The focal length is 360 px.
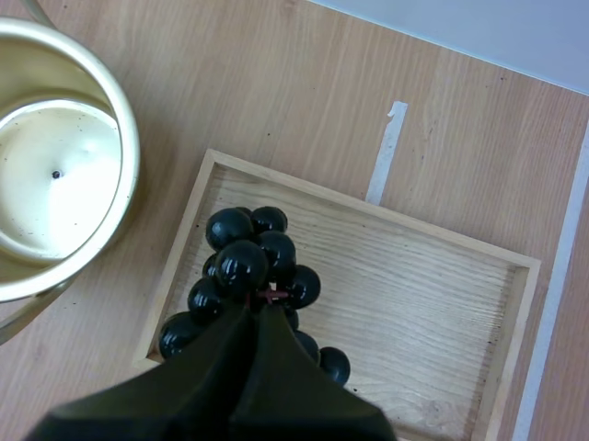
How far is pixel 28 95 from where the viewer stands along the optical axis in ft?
0.852

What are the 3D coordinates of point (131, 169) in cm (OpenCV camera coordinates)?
(-9.5, -3.1, 20.4)

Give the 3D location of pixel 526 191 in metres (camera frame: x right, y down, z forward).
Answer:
(0.188, -0.026, 0.291)

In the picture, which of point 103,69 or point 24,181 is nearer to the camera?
point 103,69

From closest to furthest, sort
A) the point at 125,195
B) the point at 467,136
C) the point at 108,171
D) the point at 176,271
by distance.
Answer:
1. the point at 125,195
2. the point at 176,271
3. the point at 108,171
4. the point at 467,136

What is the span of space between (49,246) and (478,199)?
333 millimetres

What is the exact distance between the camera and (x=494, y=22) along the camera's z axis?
29.5 centimetres

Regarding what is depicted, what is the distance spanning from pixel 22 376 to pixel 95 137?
18.4cm

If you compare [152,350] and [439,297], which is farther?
[439,297]

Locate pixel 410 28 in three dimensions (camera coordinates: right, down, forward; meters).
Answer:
(0.093, -0.159, 0.290)

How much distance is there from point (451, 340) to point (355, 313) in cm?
7.7

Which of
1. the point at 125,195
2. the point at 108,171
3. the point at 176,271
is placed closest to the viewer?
the point at 125,195

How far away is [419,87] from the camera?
0.956ft

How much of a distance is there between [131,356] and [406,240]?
224 mm

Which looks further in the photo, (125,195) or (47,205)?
(47,205)

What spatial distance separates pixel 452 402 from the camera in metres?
0.268

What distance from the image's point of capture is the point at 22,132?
0.268m

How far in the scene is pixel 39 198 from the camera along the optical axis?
10.47 inches

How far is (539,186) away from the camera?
0.292 m

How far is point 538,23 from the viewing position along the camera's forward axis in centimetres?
29.7

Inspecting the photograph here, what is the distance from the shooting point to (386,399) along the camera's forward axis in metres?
0.266

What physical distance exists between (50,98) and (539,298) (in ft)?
1.349
